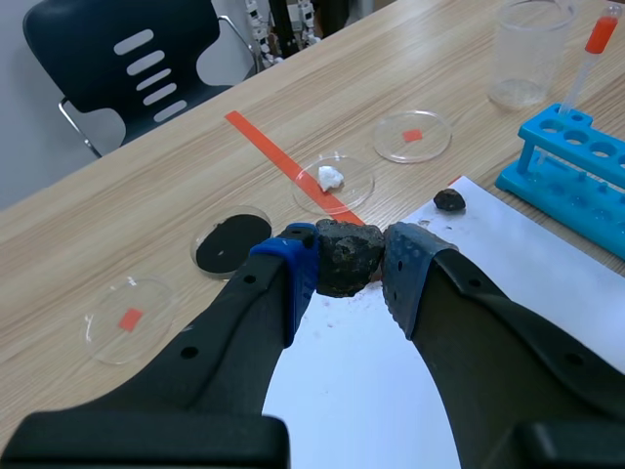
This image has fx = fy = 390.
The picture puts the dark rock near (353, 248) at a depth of 14.2 centimetres.
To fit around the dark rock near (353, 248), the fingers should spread 2.3 centimetres.
